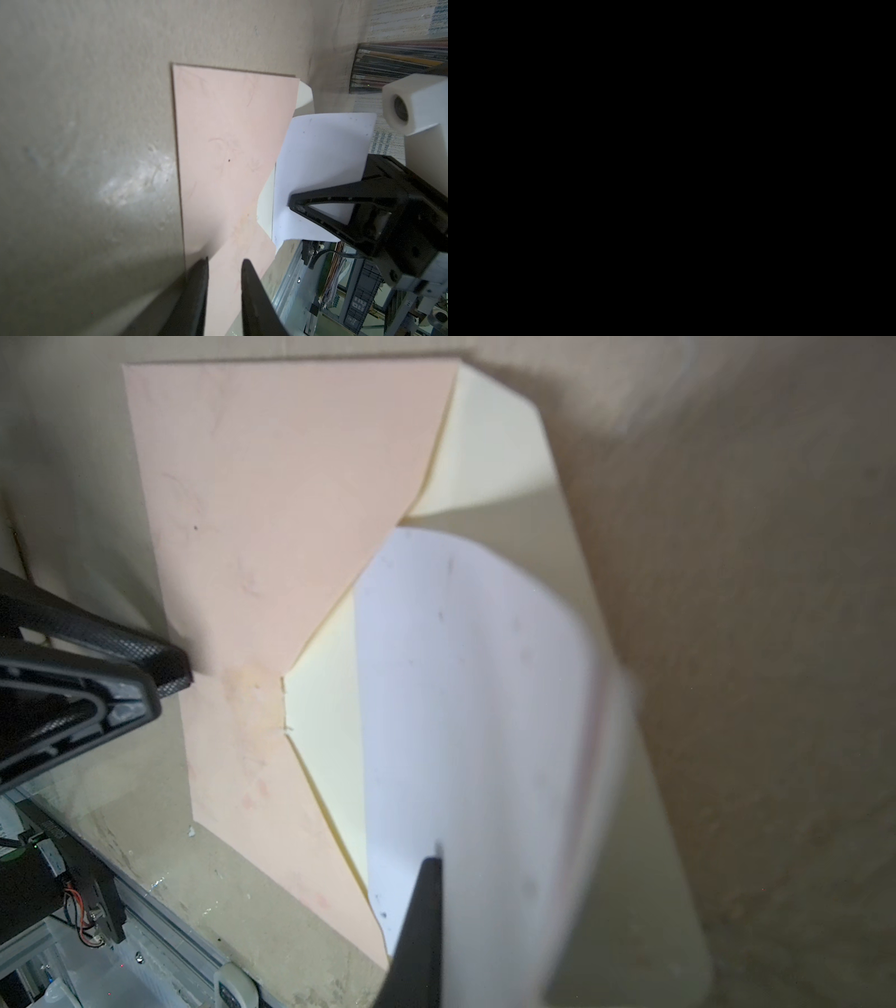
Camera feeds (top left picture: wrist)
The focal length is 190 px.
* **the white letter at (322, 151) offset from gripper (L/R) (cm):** 8.4 to the right
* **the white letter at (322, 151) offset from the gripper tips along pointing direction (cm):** 8.0
